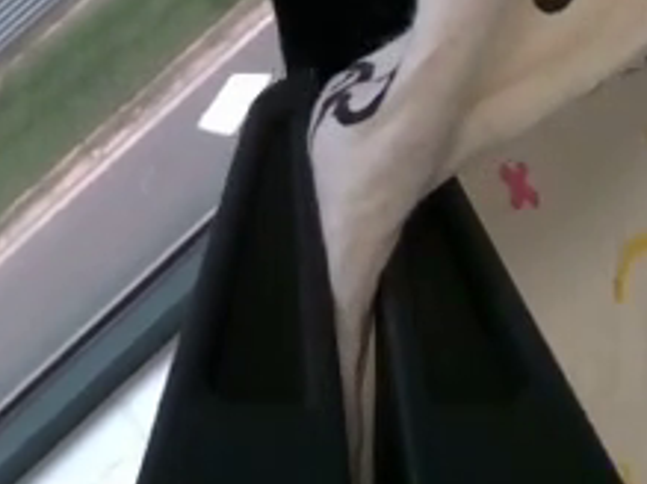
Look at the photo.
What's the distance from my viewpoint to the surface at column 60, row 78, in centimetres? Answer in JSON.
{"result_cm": 127.8}

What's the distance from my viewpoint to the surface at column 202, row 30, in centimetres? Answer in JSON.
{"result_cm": 137.8}

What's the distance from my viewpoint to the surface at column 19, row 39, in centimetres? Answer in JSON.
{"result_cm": 121.8}

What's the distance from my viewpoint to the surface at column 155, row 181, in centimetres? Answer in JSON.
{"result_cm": 145.4}

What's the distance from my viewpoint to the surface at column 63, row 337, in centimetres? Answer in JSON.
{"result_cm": 150.1}

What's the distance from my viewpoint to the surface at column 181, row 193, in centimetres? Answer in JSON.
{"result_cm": 149.3}

